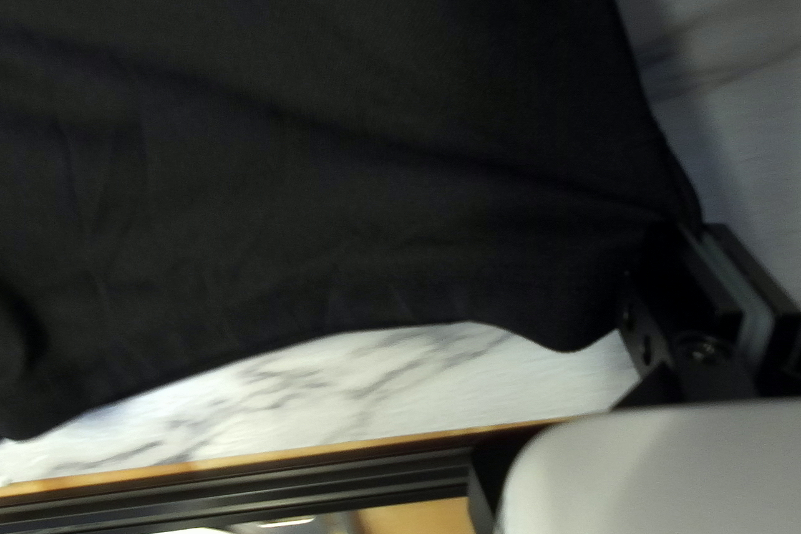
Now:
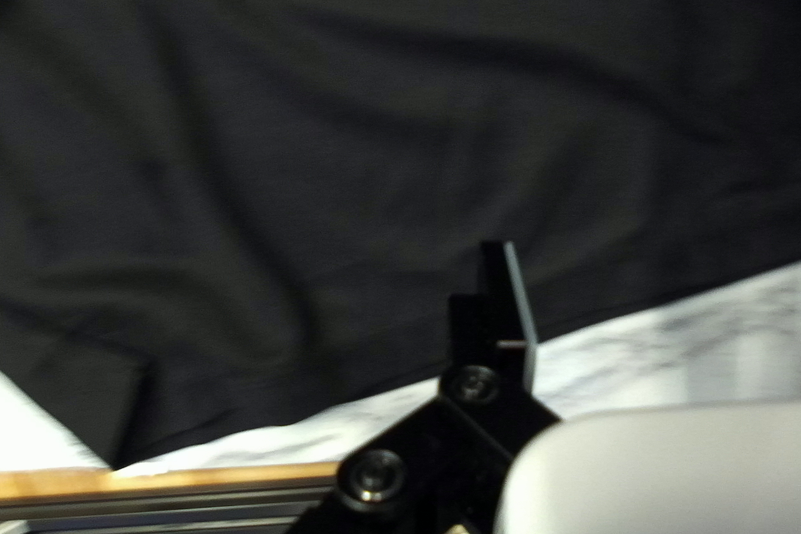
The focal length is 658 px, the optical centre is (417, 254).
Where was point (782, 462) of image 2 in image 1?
on the gripper
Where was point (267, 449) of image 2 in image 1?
[101, 457]
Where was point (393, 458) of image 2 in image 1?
on the gripper
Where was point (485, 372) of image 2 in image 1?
on the gripper
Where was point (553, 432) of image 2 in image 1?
on the gripper
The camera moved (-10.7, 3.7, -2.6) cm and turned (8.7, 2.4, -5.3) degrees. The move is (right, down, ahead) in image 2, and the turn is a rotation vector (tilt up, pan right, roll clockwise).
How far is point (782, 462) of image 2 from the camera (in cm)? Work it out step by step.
Match in image 1: it moves with the camera, so can't triangulate
Depth ~ 7.2 cm
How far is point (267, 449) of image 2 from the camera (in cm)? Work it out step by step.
Match in image 1: (101, 457)
Lens distortion: small
Corrected for the turn = (101, 457) rotated by (-8.7, -2.4, 5.3) degrees = (23, 544)
Disparity in x = 23 - 267 = -244 px
Pixels from centre = 23 - 417 = -394 px
Depth = (focal length * move right - pixels from centre * move ahead) / disparity = (658 * (-10.7) - (-394) * (-2.6)) / (-244) = (-7040.6 - 1024.4) / (-244) = -8065 / (-244) = 33.1 cm
